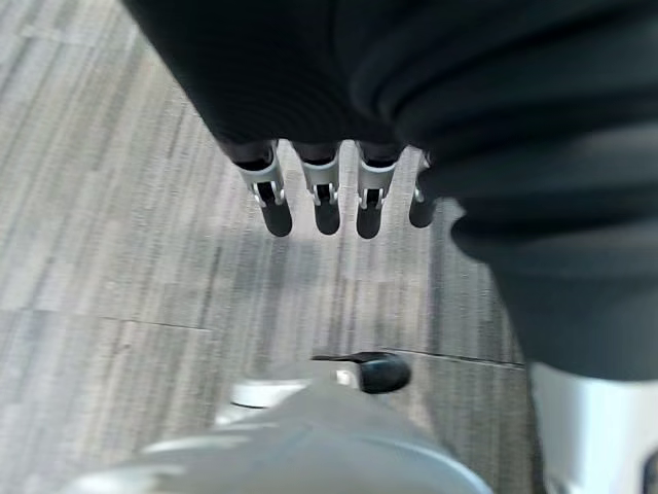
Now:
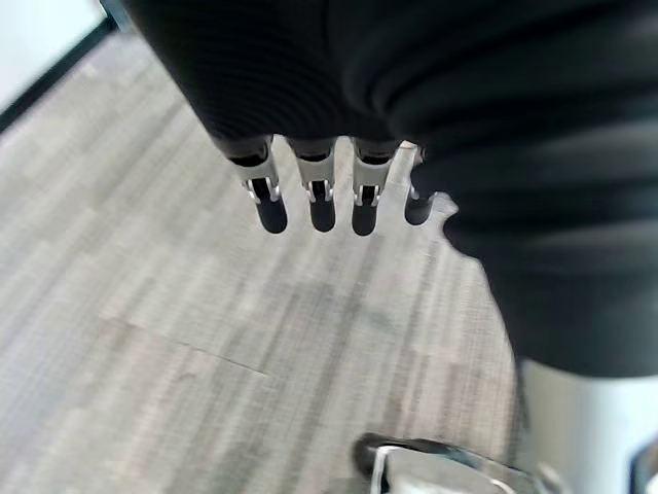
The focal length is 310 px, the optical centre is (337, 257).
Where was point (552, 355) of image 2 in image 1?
on the gripper
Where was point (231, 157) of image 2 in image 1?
on the gripper
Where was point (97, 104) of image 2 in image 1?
out of view
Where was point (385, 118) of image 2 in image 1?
on the gripper
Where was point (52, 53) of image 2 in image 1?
out of view
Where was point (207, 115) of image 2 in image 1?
on the gripper
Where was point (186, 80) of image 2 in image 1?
on the gripper
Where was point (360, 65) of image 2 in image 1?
on the gripper
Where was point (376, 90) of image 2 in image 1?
on the gripper
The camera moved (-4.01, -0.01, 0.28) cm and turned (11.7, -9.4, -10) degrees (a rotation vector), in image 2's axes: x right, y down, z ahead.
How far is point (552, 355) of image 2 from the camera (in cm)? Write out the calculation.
Match in image 1: it moves with the camera, so can't triangulate
Depth ≈ 6.8 cm
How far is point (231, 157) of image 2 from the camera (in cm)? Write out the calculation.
Match in image 1: it moves with the camera, so can't triangulate
Depth ≈ 11.6 cm
